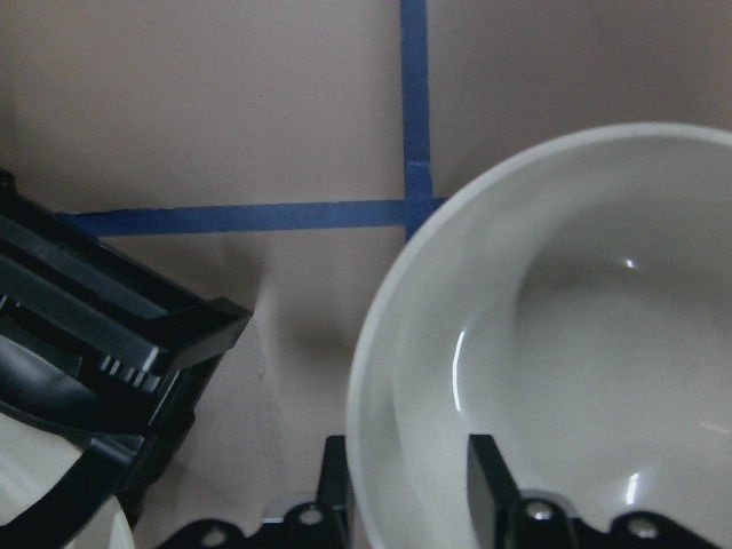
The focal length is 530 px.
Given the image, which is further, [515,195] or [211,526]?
[515,195]

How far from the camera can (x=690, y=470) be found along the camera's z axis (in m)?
0.19

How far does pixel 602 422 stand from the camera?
187 mm

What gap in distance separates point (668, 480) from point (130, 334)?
18.2 cm

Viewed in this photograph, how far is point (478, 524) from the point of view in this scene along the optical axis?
143mm

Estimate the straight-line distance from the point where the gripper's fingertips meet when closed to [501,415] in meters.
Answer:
0.04

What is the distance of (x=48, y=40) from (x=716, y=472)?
0.29 meters

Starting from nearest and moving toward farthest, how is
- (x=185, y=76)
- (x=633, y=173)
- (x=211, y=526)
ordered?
(x=211, y=526), (x=633, y=173), (x=185, y=76)

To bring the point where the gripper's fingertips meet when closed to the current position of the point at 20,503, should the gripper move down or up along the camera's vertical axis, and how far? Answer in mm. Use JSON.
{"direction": "down", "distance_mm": 21}

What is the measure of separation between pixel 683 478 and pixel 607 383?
0.140 ft

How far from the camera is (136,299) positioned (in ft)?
0.52

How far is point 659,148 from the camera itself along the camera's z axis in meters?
0.14

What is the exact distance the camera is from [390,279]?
156mm

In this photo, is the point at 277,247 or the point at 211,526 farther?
the point at 277,247

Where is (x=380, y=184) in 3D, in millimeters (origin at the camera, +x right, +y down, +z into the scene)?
(4, -35, 200)

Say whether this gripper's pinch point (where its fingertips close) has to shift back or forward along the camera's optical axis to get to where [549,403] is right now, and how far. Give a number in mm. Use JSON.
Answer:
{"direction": "forward", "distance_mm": 27}

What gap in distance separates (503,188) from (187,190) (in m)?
0.12

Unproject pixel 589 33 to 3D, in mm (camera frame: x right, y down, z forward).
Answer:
(82, -90, 196)

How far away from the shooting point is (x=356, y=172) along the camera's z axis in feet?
0.65

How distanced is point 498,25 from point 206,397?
178mm

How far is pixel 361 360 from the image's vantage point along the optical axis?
151 mm

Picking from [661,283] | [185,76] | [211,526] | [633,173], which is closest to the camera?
[211,526]

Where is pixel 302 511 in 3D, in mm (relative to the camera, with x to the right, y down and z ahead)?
(-14, 50, 112)

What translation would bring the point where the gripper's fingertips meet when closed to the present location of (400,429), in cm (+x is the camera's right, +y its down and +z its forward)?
(-0.2, -1.0, 0.6)

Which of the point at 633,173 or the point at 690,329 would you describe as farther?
the point at 690,329

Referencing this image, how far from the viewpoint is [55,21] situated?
198mm

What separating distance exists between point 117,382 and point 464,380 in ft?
0.41
